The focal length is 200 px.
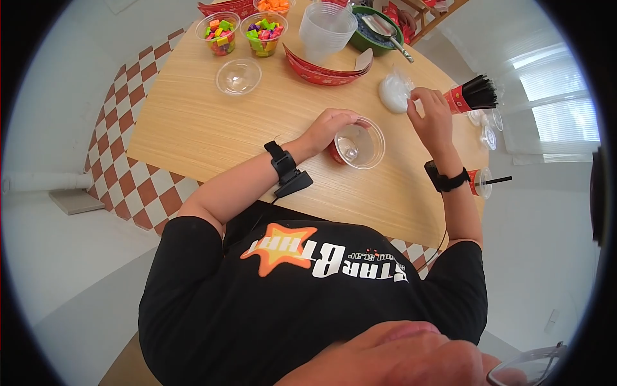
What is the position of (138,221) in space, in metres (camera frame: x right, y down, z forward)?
(-1.122, 0.167, 0.988)

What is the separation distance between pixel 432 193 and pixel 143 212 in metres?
1.52

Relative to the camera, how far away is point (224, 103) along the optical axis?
1.167 ft

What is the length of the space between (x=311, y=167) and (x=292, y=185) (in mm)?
69

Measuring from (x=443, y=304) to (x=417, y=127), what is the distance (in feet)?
0.95

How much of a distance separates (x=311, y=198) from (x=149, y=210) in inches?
45.77

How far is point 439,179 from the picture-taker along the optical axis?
1.077ft

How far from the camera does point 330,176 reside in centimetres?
40.9

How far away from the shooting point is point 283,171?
347 millimetres

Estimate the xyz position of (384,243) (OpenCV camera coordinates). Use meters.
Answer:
(0.128, 0.074, 0.291)

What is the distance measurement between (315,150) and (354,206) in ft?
0.54

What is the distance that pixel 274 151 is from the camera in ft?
1.09

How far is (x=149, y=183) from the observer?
97.5 cm

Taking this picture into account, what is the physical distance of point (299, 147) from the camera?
1.079 feet

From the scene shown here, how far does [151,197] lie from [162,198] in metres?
0.09

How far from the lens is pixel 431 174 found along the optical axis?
14.24 inches

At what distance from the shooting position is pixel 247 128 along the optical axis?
1.218 feet

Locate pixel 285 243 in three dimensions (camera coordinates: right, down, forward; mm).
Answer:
(-24, 60, 247)
